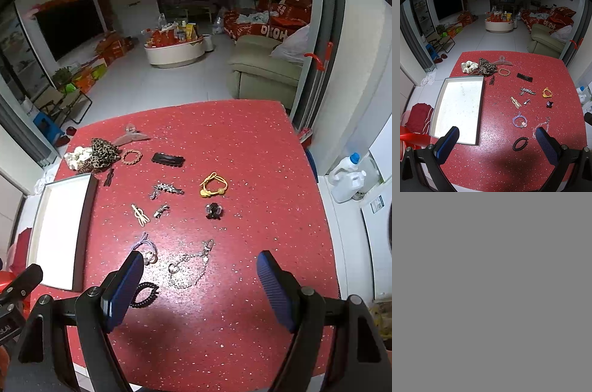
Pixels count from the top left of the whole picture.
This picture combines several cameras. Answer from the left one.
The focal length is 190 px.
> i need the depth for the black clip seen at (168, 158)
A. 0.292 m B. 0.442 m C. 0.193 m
B.
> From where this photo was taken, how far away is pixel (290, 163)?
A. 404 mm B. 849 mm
A.
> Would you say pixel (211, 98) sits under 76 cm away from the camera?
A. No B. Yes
A.
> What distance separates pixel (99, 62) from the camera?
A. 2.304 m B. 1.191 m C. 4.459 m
A.
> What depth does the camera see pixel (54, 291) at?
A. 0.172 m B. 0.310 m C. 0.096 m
B.
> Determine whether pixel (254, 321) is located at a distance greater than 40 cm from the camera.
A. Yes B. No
B.
